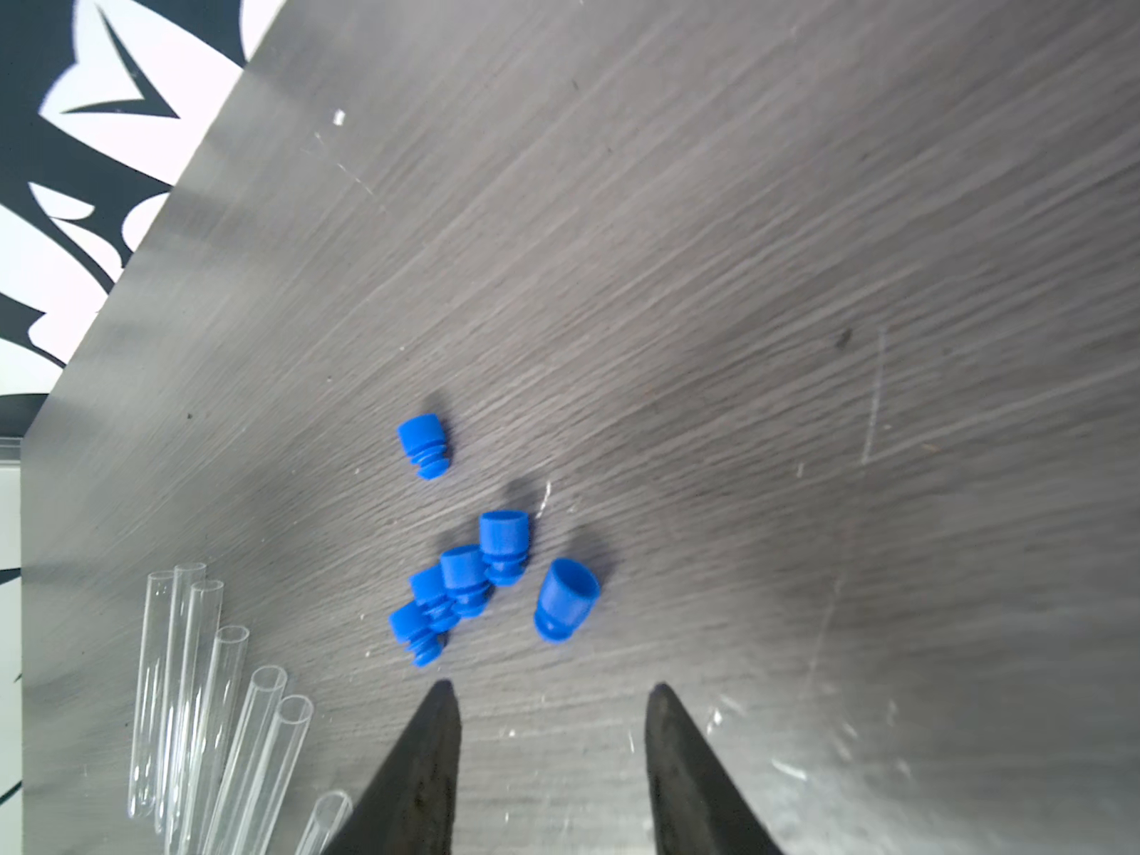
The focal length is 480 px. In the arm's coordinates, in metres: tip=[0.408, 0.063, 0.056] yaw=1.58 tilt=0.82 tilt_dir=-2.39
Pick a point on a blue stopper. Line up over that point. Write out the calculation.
Blue stopper: pixel (569, 595)
Spot straight below the gripper: (666, 645)
Offset right in the image ≈ -0.023 m
Offset up in the image ≈ 0.011 m
Image right, in the arm's axes = (cos(yaw), sin(yaw)) = (cos(1.58), sin(1.58)) = (-0.009, 1.000)
Image up, in the arm's axes = (-sin(yaw), cos(yaw)) = (-1.000, -0.009)
Move = offset right · image right + offset up · image up = -0.023 · (-0.009, 1.000) + 0.011 · (-1.000, -0.009) = (-0.011, -0.023) m
Goal = tip + move = (0.408, 0.063) + (-0.011, -0.023) = (0.397, 0.040) m
Distance to move = √((-0.011)² + (-0.023)²) = 0.025 m
Lined up already (within 0.02 m)? 0.025 ≥ 0.02, so no
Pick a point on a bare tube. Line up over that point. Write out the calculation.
Bare tube: pixel (265, 692)
Spot straight below the gripper: (666, 645)
Offset right in the image ≈ -0.218 m
Offset up in the image ≈ -0.060 m
Image right, in the arm's axes = (cos(yaw), sin(yaw)) = (cos(1.58), sin(1.58)) = (-0.009, 1.000)
Image up, in the arm's axes = (-sin(yaw), cos(yaw)) = (-1.000, -0.009)
Move = offset right · image right + offset up · image up = -0.218 · (-0.009, 1.000) + (-0.060) · (-1.000, -0.009) = (0.062, -0.217) m
Goal = tip + move = (0.408, 0.063) + (0.062, -0.217) = (0.470, -0.154) m
Distance to move = √(0.062² + (-0.217)²) = 0.226 m
Lined up already (within 0.02 m)? 0.226 ≥ 0.02, so no
